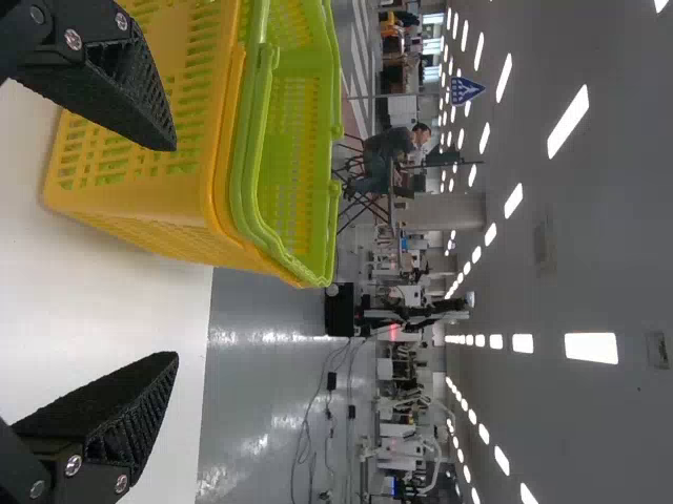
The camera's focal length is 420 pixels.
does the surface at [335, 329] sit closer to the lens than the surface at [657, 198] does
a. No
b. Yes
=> a
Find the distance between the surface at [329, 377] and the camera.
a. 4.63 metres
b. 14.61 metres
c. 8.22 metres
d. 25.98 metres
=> a
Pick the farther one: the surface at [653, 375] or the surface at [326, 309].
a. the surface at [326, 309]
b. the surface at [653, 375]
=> a
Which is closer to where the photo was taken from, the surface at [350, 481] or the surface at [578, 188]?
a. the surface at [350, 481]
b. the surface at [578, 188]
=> b
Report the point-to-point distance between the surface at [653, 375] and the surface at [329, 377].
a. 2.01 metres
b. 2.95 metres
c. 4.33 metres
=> b
